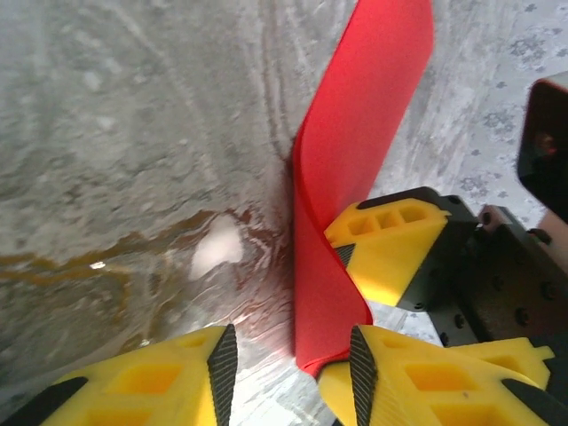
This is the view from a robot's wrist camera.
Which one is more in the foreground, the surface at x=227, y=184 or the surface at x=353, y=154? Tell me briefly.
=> the surface at x=227, y=184
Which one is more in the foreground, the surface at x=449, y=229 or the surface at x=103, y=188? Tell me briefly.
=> the surface at x=103, y=188
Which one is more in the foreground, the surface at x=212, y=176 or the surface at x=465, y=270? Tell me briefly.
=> the surface at x=212, y=176
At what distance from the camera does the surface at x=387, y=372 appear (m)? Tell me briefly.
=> Looks like 0.065 meters.
